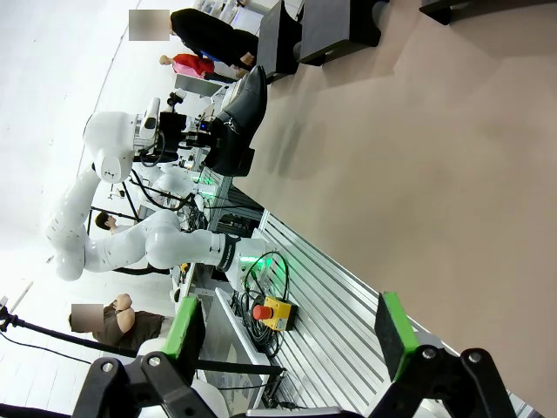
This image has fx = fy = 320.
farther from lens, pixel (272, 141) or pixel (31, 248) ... pixel (31, 248)
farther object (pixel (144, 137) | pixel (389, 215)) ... pixel (144, 137)
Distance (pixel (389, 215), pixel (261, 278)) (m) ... 0.677
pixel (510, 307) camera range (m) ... 0.219
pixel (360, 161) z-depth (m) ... 0.489
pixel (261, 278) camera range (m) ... 1.014
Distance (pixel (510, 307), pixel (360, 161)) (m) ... 0.327
